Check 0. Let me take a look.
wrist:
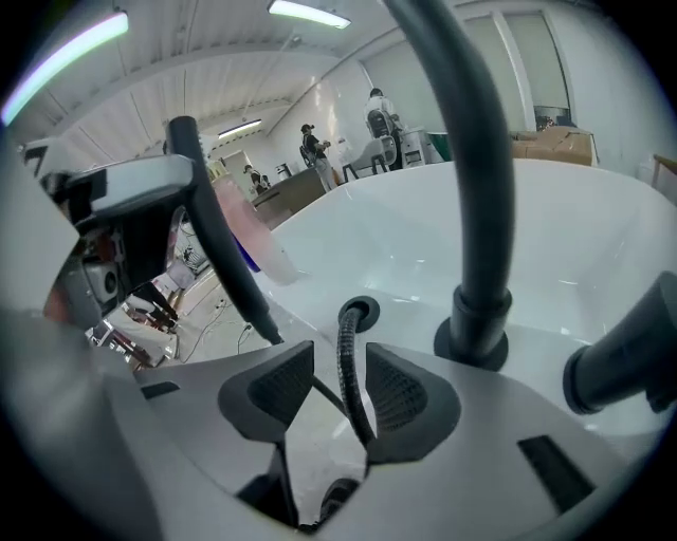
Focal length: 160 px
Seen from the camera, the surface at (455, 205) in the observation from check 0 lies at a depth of 53.0 cm.
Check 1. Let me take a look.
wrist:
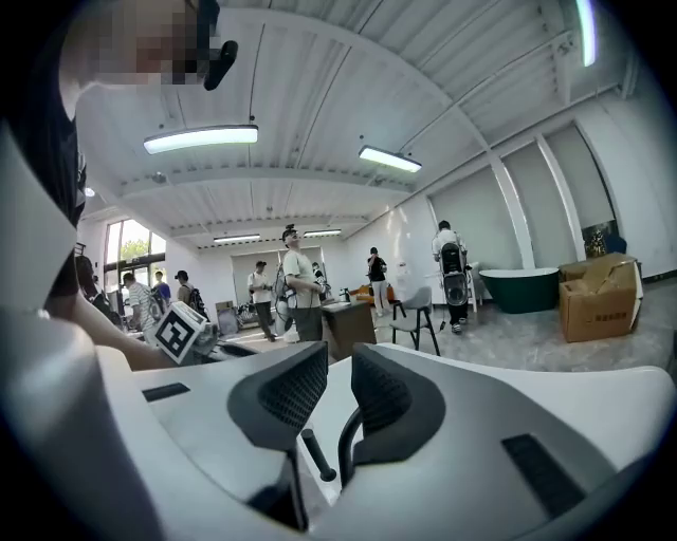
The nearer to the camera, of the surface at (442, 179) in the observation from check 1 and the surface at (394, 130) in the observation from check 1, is the surface at (394, 130) in the observation from check 1.
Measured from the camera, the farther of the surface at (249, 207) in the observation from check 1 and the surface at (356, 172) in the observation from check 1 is the surface at (249, 207) in the observation from check 1.
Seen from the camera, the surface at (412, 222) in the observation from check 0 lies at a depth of 70.8 cm.
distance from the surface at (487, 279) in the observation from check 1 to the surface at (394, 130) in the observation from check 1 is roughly 266.5 cm
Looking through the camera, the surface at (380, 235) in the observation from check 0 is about 85.9 cm away.
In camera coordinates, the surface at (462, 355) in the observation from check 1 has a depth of 137.0 cm.
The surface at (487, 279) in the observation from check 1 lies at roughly 200.3 cm from the camera.
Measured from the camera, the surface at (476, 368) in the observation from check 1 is 50.3 cm away.
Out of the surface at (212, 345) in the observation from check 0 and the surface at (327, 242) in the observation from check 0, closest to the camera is the surface at (327, 242) in the observation from check 0.
